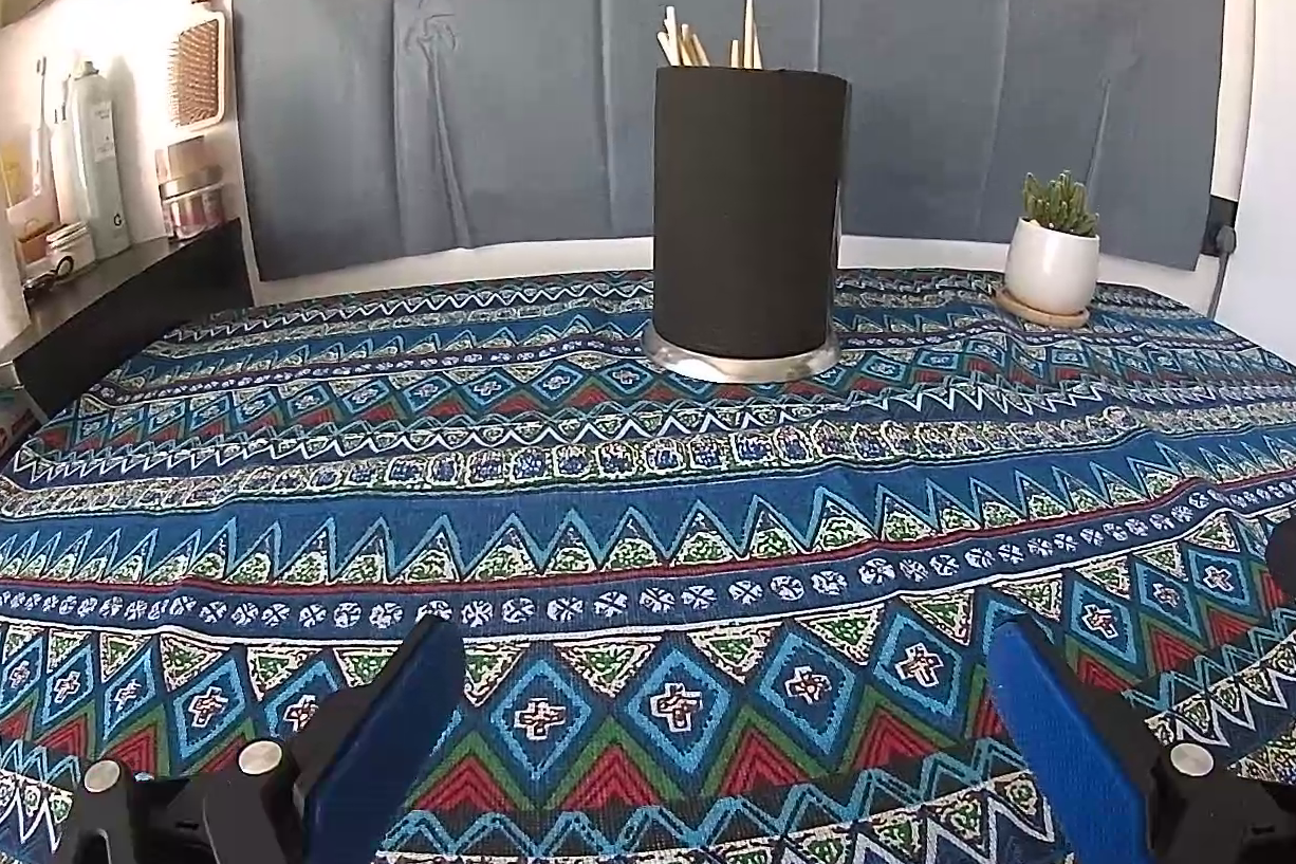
**Give your best guess for how wide the tall black cylindrical holder is.
Options: 6 centimetres | 10 centimetres**
10 centimetres

**How far does the white pot lie from the point of view of this shot?
Options: 87 centimetres | 45 centimetres**
45 centimetres

**Give the depth of the tall black cylindrical holder relative to the camera.
Options: 16 centimetres | 30 centimetres**
30 centimetres

**How far does the white pot at (1051,267) sit from the tall black cylindrical holder at (745,143)?
Options: 48 centimetres | 18 centimetres | 29 centimetres | 11 centimetres**
29 centimetres

